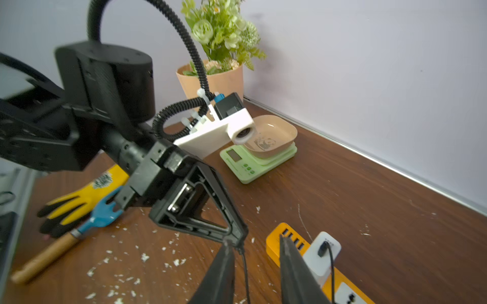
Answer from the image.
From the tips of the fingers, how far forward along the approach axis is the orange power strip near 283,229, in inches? The orange power strip near 283,229 is 5.7 in ahead.
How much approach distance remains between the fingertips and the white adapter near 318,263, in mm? Approx. 68 mm.
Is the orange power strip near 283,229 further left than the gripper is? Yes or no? no
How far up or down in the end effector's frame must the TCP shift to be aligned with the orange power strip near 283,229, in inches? The gripper should go 6.0 in down.
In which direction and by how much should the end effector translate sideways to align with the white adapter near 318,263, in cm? 7.9 cm to the right, approximately.
